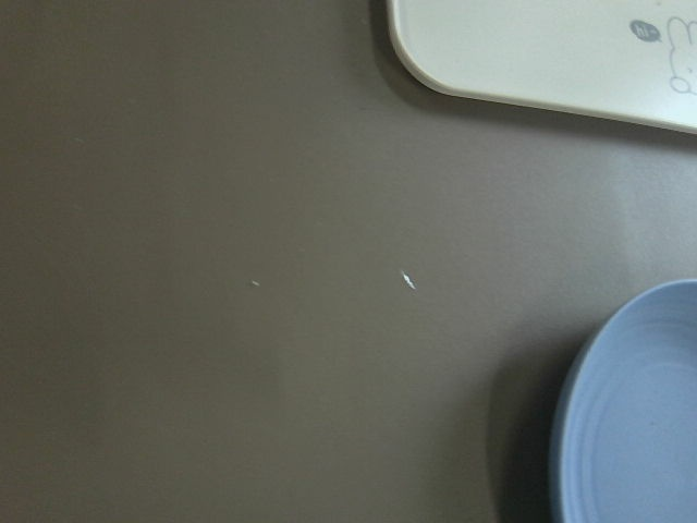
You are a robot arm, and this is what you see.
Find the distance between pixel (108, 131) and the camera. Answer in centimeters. Roughly 23.9 cm.
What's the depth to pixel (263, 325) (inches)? Roughly 9.5 in.
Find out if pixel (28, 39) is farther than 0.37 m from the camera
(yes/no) No.
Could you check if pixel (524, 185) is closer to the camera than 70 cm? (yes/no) Yes.
